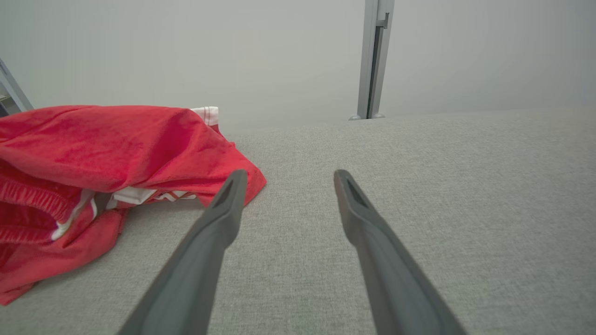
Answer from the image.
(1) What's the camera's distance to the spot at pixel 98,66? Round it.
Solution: ~60 centimeters.
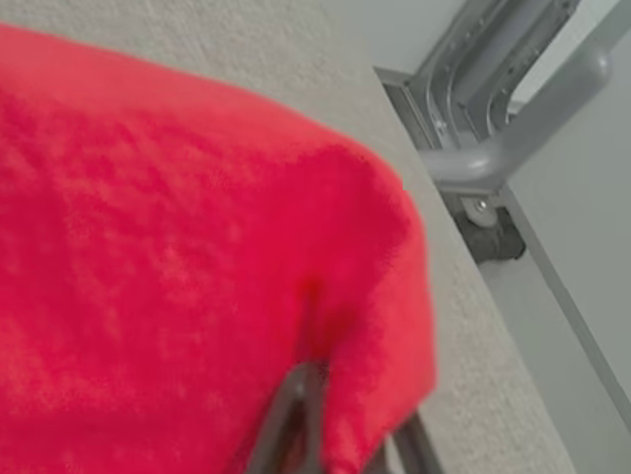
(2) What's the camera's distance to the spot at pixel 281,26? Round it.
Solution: ~26 centimeters.
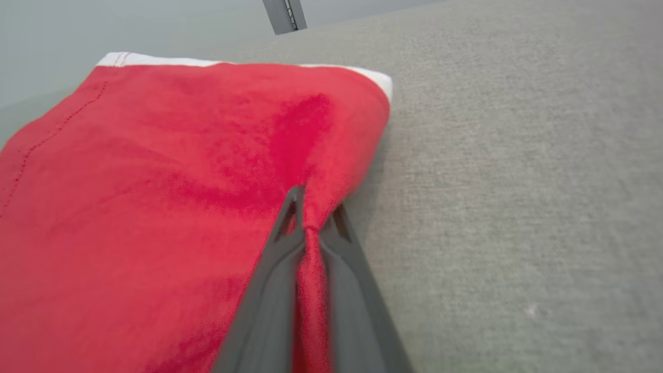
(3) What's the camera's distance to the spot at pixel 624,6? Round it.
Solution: ~19 centimeters.
